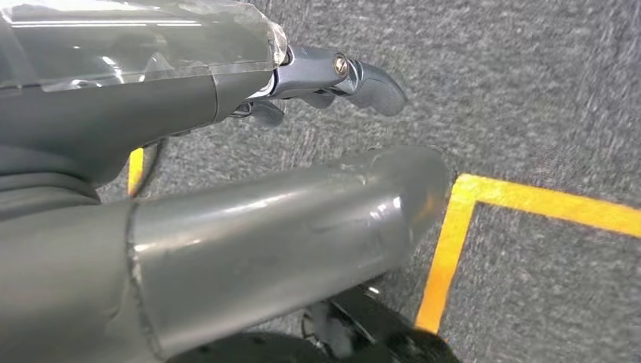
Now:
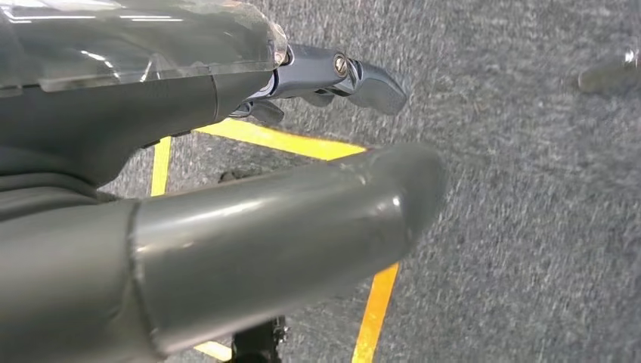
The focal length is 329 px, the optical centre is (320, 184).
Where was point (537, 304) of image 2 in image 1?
out of view
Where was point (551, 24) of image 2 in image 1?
out of view
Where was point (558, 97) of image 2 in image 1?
out of view
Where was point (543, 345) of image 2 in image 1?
out of view
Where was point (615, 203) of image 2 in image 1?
out of view
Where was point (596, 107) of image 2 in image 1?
out of view
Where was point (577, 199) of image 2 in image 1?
out of view
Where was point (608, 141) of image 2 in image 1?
out of view
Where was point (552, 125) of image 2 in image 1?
out of view
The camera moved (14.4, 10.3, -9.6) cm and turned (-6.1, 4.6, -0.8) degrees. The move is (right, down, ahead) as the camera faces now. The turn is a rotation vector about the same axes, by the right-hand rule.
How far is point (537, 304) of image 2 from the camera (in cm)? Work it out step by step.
Same point in image 1: out of view, so can't triangulate
Depth ≈ 38.7 cm
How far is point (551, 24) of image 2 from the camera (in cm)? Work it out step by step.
Same point in image 1: out of view, so can't triangulate
Depth ≈ 33.7 cm
